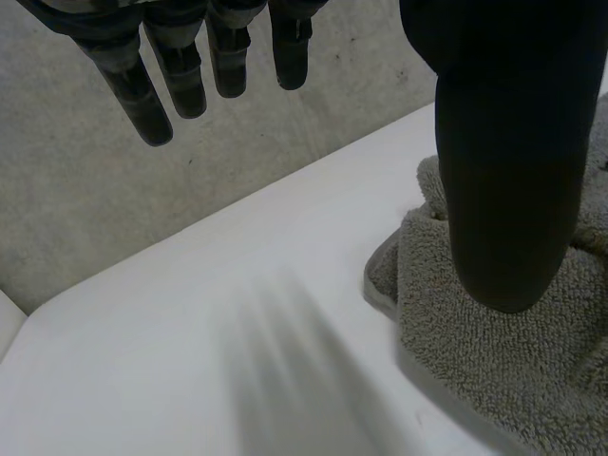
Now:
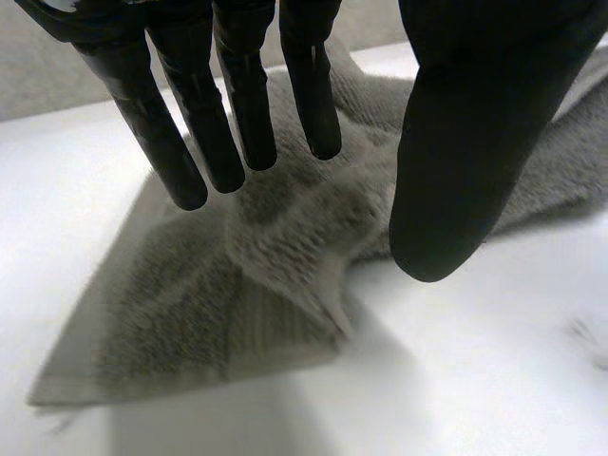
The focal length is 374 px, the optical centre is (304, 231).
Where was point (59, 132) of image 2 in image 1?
[210, 243]
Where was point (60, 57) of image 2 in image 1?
[197, 175]
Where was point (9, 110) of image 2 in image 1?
[165, 229]
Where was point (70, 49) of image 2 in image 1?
[204, 167]
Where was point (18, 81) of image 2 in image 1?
[169, 204]
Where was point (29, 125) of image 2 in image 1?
[185, 241]
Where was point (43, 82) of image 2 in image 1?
[187, 199]
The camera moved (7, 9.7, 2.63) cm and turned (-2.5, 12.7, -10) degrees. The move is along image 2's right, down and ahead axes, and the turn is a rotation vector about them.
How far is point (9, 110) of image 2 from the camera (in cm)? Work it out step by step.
Match in image 1: (165, 229)
Lens distortion: small
With the camera's turn undone = (165, 229) rotated by (2.5, -12.7, 10) degrees = (65, 177)
Disparity in y = 177 - 110 = 67 px
Pixels from centre = 177 - 231 = -54 px
Depth = (focal length * move down - pixels from centre * move ahead) / disparity = (374 * 9.7 - (-54) * 2.63) / 67 = (3627.8 - (-142.02)) / 67 = 3769.82 / 67 = 56.3 cm
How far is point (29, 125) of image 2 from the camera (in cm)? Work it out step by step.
Match in image 1: (185, 241)
Lens distortion: small
With the camera's turn undone = (185, 241) rotated by (2.5, -12.7, 10) degrees = (87, 194)
Disparity in y = 194 - 125 = 69 px
Pixels from centre = 194 - 231 = -37 px
Depth = (focal length * move down - pixels from centre * move ahead) / disparity = (374 * 9.7 - (-37) * 2.63) / 69 = (3627.8 - (-97.31)) / 69 = 3725.11 / 69 = 54.0 cm
